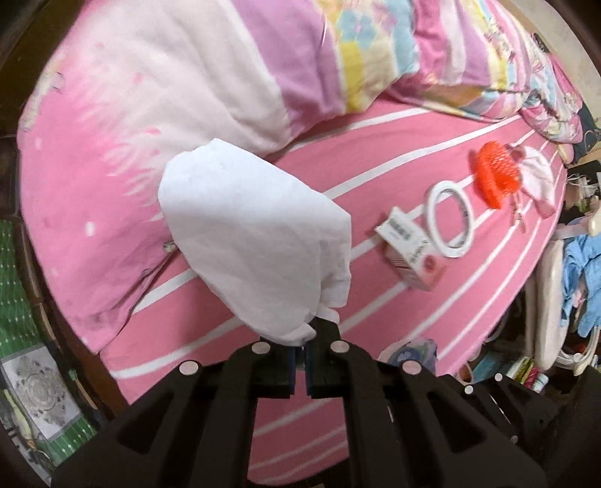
The breadth of the white cloth at <268, 243> is about 55 mm.
The white cloth at <268, 243> appears at a camera distance of 83 mm.
